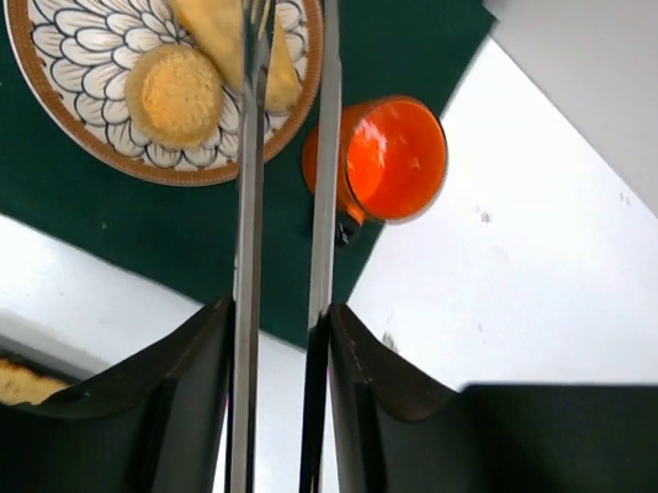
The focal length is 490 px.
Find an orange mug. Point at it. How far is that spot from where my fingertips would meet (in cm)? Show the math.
Where the fingertips would meet: at (278, 310), depth ~ 14.9 cm
Orange mug: at (391, 160), depth ~ 41.3 cm
Ahead = object depth - fingertip depth = 41.3 - 14.9 = 26.4 cm
Right of the fingertips ~ 8.5 cm
Down from the fingertips ~ -9.8 cm
Distance = sqrt(ahead**2 + right**2 + down**2) = sqrt(26.4**2 + 8.5**2 + (-9.8)**2) = 29.4 cm
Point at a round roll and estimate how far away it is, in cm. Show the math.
Position in the image: (176, 93)
Edges: (174, 44), (174, 150)
Size in pixels = 150 - 44 = 106 px
Real size ~ 6.7 cm
Depth = focal length * real size / size in pixels = 490 * 6.7 / 106 = 31.0 cm
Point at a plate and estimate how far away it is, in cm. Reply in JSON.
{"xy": [40, 85], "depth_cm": 29.0}
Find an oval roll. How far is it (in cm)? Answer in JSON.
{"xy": [203, 4], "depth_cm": 30.8}
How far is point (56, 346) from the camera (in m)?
0.36
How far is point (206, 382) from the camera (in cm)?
11.3
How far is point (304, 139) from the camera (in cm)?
39.9
